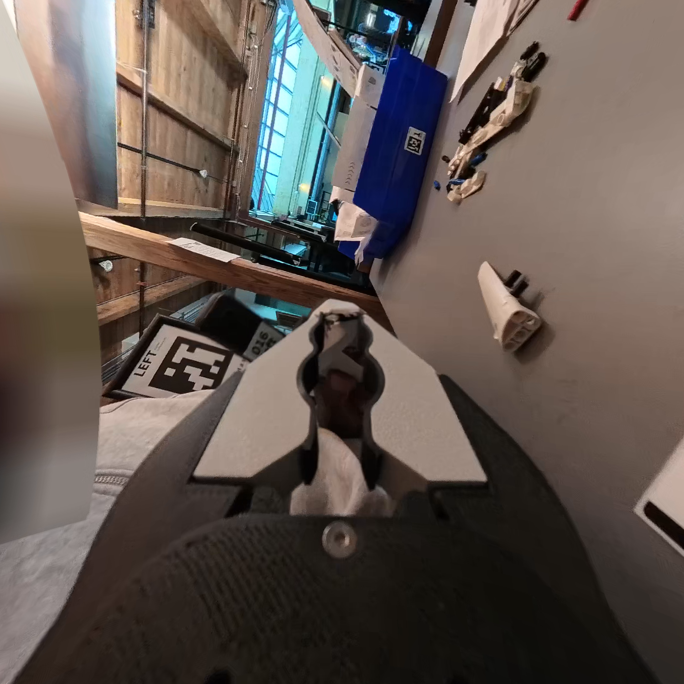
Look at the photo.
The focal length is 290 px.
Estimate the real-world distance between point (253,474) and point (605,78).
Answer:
9.4 inches
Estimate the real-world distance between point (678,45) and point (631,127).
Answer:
1.1 inches
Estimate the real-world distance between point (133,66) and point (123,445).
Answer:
167.5 inches
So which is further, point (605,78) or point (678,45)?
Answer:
Point (605,78)
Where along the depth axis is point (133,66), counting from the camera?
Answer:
111.6 inches
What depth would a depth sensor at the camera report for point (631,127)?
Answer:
4.9 inches
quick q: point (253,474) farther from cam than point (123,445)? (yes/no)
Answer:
No
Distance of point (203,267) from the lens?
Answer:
77.2 inches
